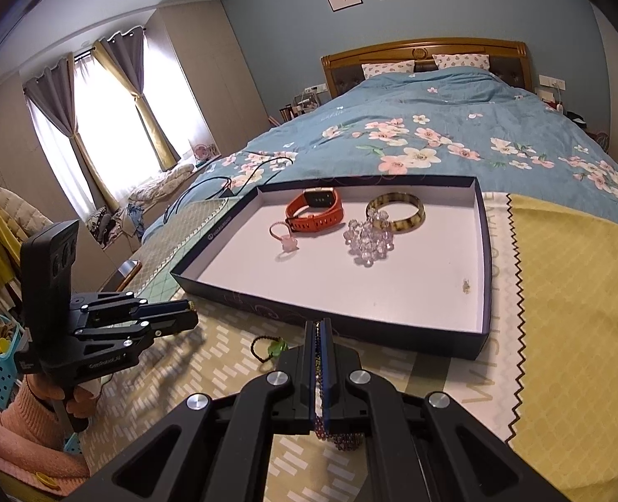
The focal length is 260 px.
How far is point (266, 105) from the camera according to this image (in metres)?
2.67

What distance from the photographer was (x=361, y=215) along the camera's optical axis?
27.6 cm

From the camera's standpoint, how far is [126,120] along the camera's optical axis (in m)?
1.79

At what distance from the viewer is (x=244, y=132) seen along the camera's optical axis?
8.344 ft

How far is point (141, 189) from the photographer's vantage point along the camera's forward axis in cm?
189.2

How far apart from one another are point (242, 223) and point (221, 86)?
8.629 feet

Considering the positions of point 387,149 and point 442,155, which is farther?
point 387,149

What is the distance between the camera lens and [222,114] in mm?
2273

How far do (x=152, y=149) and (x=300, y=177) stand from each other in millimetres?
2391

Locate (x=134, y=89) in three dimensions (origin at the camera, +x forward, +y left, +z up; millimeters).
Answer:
(1677, 1709, 1616)

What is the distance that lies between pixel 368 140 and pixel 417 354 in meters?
0.57

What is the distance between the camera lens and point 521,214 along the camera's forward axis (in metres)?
0.19

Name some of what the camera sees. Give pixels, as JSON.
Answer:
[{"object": "purple bead bracelet", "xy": [343, 437]}, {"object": "shallow dark blue box", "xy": [330, 307]}, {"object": "pink ring", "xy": [287, 238]}, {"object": "green-charm cord", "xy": [272, 348]}, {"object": "tortoiseshell bangle", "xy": [397, 211]}, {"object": "orange watch", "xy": [316, 211]}]

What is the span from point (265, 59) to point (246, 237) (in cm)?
286.1

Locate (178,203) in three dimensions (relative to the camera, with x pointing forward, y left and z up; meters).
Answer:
(0.953, 0.543, 0.202)

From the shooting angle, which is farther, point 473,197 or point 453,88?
point 453,88

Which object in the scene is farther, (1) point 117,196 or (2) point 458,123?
(1) point 117,196

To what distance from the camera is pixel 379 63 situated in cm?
163.4
